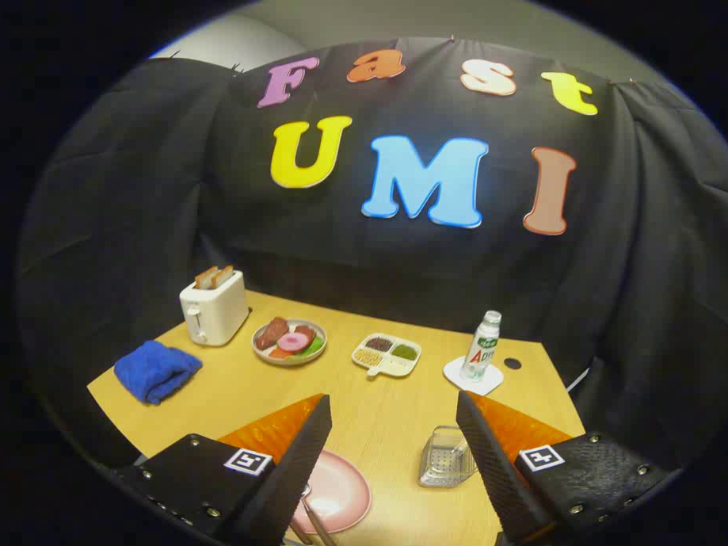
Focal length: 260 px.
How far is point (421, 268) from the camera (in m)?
0.81
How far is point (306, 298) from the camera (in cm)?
93.6
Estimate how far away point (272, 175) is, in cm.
80.3
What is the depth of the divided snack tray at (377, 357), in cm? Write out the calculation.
Actual size ≈ 17.4 cm
Opposite edges: (352, 355), (420, 355)
Apparent size = 420 - 352 = 68 px
Distance from the camera = focal length × actual size / apparent size = 260 × 17.4 / 68 = 66.5 cm
